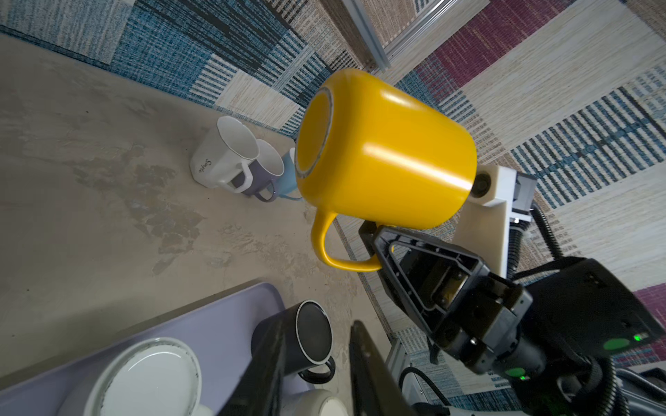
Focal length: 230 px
[INFO] the white mug at (227,150) aperture needed: 91 mm
[INFO] closer to viewer the yellow mug at (385,158) vs the lilac tray: the yellow mug
[INFO] the white mug at (227,150) depth from viewpoint: 369 mm
